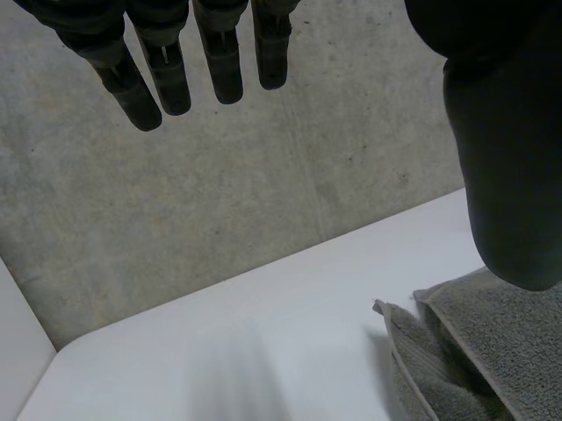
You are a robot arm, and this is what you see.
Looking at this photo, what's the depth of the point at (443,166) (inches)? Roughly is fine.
Depth: 31in.
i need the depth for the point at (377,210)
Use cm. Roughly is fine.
It's roughly 76cm from the lens.
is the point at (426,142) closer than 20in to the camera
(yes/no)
No.
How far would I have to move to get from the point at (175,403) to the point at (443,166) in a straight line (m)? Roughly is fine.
Roughly 0.70m in a straight line.
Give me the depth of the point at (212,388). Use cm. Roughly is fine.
About 42cm.
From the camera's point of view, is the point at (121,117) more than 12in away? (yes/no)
Yes.
